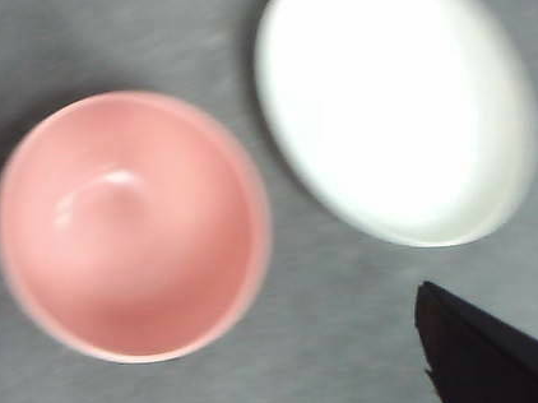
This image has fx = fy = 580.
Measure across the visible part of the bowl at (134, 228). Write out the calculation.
Physical size ≈ 12.2 cm
Edge pixels: (131, 92), (131, 361)
Size in pixels = 361 - 92 = 269 px
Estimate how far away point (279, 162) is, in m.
0.355
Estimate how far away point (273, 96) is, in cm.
34.9
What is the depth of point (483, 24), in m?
0.419
